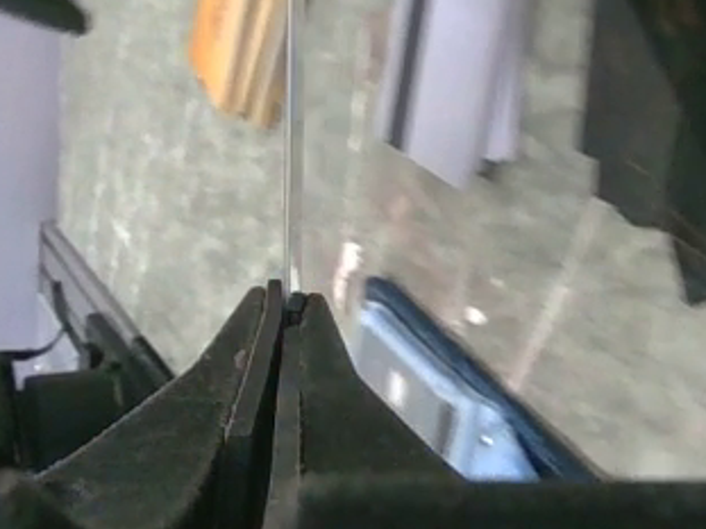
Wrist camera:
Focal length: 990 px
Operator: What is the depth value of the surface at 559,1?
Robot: Maybe 261 mm.
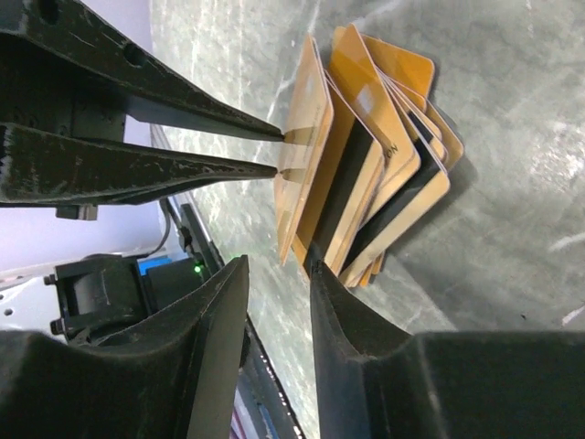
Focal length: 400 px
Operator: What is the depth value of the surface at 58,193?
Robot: Maybe 126 mm.
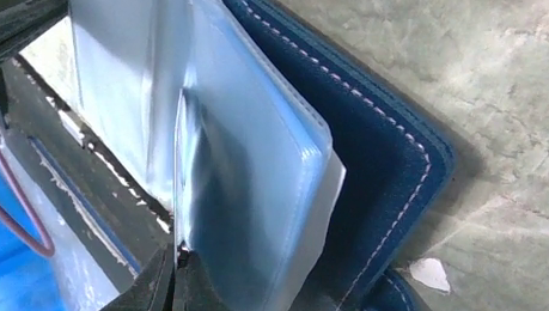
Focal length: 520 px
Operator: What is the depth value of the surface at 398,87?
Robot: Maybe 108 mm.
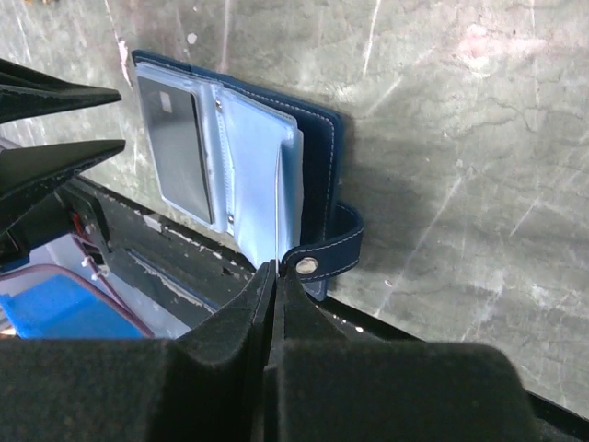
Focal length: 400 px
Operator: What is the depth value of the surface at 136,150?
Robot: Maybe 311 mm.
